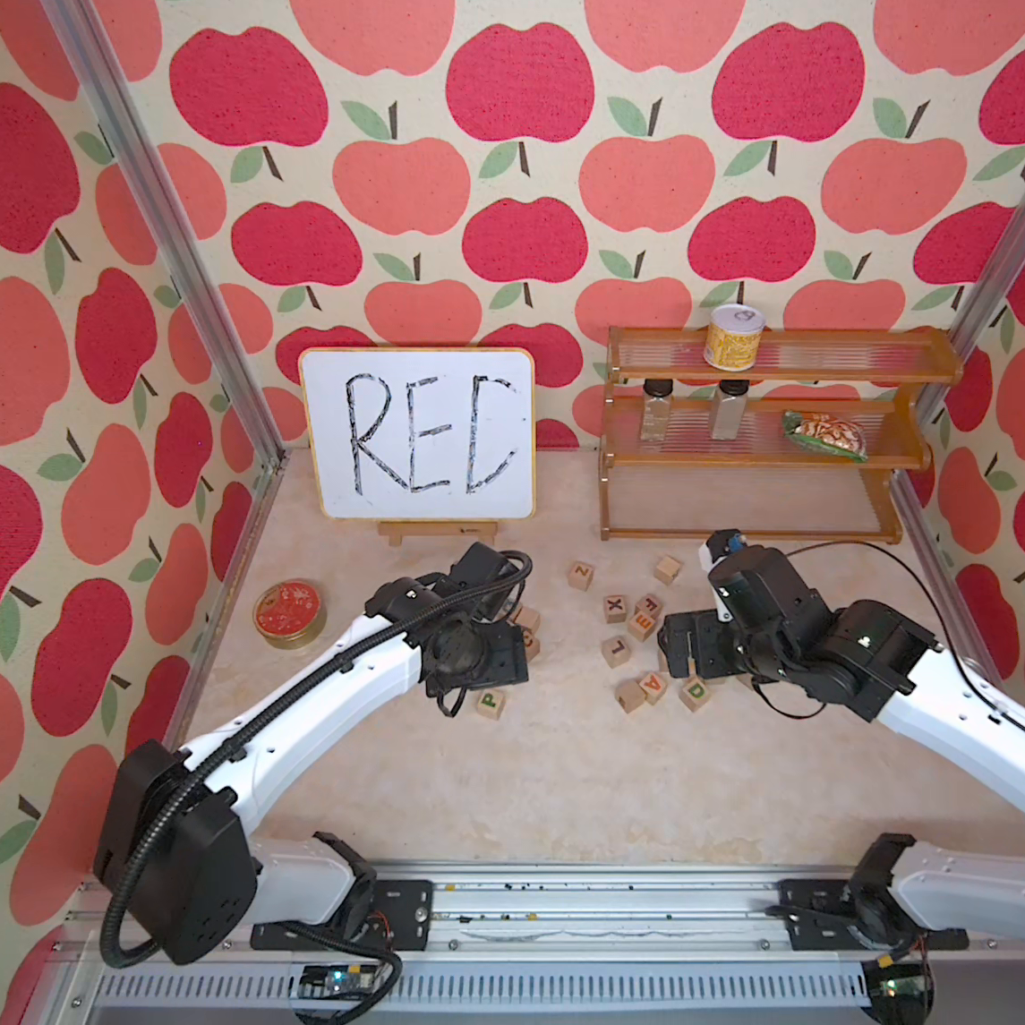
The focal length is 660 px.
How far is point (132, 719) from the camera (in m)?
0.857
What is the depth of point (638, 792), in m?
0.845
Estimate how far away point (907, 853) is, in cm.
65.6
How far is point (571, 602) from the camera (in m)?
1.015
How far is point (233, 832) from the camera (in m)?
0.401
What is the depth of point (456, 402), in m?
0.981
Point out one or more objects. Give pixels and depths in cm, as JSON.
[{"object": "whiteboard with REC writing", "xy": [403, 433], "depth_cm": 100.5}, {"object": "wooden two-tier shelf", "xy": [824, 397], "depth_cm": 116.3}, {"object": "plain wooden block near A", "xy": [629, 696], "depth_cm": 90.9}, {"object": "wooden block letter L", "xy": [616, 650], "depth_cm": 94.1}, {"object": "wooden block orange letter E", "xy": [643, 624], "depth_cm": 96.4}, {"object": "green snack packet", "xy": [833, 435], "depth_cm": 96.4}]
